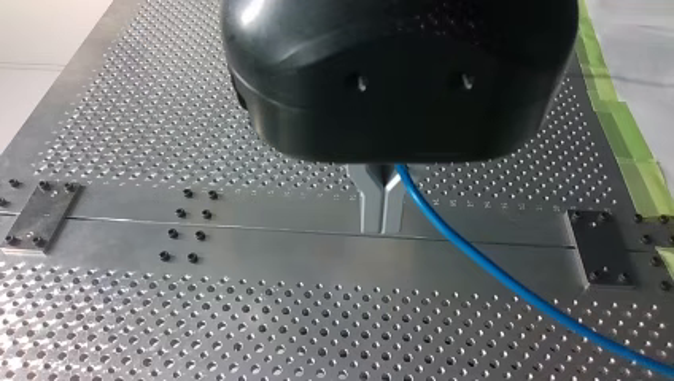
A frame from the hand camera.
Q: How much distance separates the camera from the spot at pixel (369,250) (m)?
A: I'd say 0.529 meters.
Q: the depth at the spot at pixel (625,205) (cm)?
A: Somewhere near 57.3 centimeters.
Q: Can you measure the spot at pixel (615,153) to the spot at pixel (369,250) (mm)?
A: Roughly 361 millimeters.
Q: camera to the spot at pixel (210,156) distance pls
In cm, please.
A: 62.0 centimeters, roughly.
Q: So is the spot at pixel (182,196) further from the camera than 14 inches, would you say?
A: Yes.
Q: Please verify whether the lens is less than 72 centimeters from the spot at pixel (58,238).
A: Yes.
